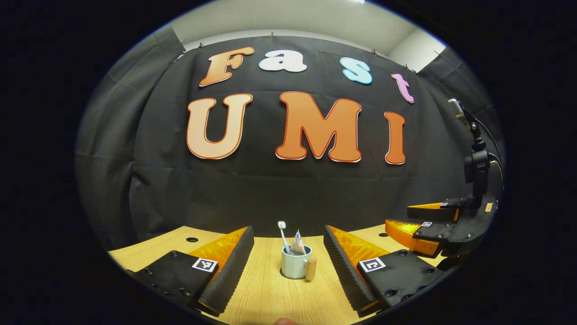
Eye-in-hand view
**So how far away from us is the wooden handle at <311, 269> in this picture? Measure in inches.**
I'd estimate 10.3 inches.

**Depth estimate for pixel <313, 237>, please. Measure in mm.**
Approximately 622 millimeters.

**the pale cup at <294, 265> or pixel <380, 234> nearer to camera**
the pale cup at <294, 265>

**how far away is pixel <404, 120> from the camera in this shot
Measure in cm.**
The depth is 59.9 centimeters.

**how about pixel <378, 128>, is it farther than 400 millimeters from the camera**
yes

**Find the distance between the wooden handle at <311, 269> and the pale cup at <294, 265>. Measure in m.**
It's about 0.055 meters.

